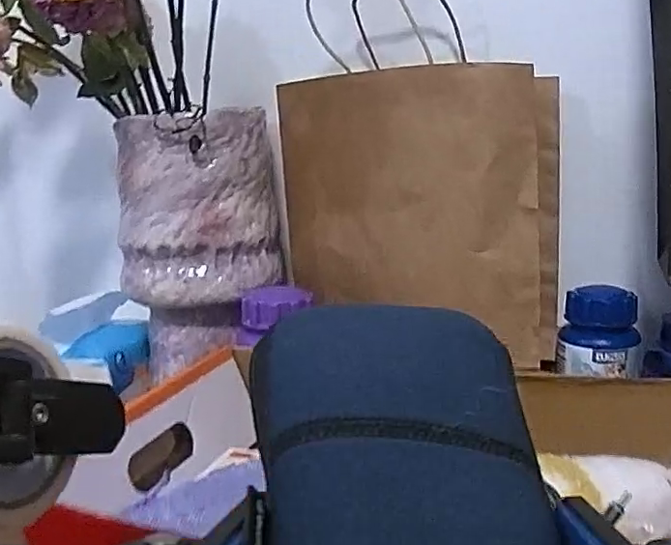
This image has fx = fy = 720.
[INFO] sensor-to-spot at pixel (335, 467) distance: 13 centimeters
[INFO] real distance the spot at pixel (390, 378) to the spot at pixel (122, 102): 47 centimeters
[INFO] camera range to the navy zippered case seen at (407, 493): 12 centimeters
